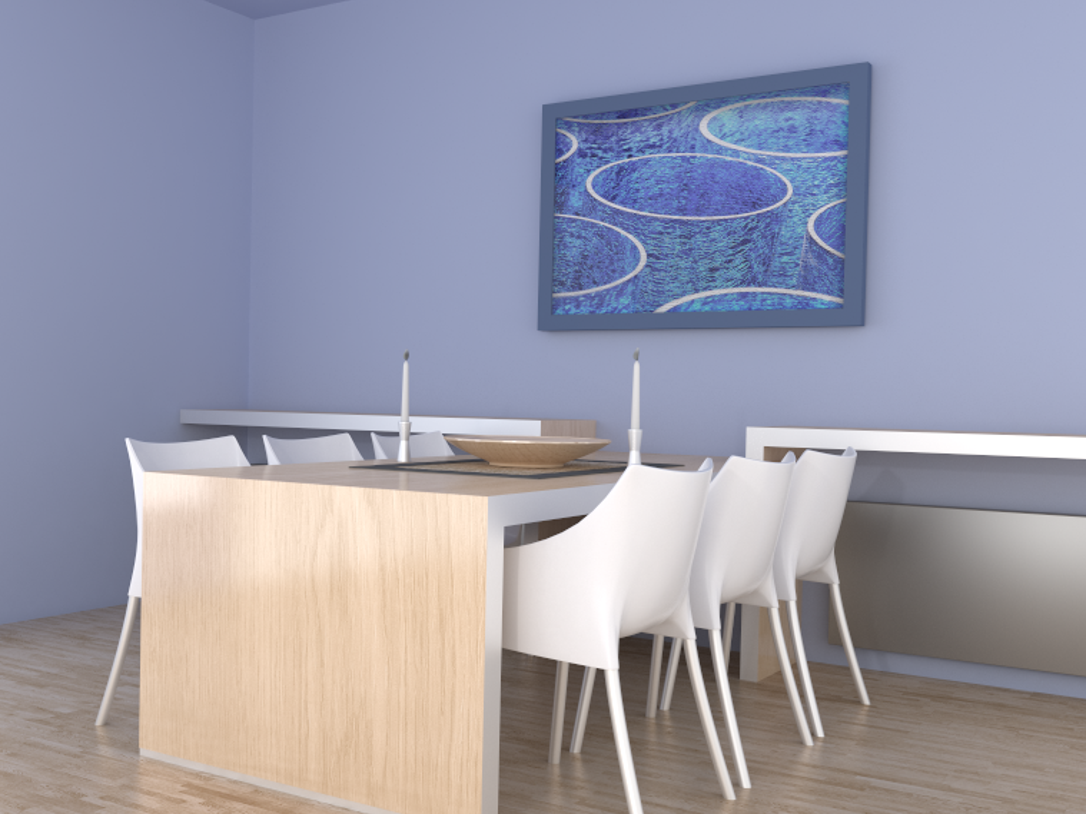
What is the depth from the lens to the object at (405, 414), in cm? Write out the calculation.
Edge pixels: (404, 353), (403, 462)
Actual size across the line of sight ~ 33.7 cm
Size in the image = sqrt((404 - 403)**2 + (462 - 353)**2) = 109 px
Focal length ~ 1270 px
Distance from the camera = focal length * actual size / size in the image = 1270 * 33.7 / 109 = 392.7 cm
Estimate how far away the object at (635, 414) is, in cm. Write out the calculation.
Edge pixels: (635, 352), (635, 466)
Actual size across the line of sight ~ 30.9 cm
Size in the image = 466 - 352 = 114 px
Distance from the camera = focal length * actual size / size in the image = 1270 * 30.9 / 114 = 344.2 cm
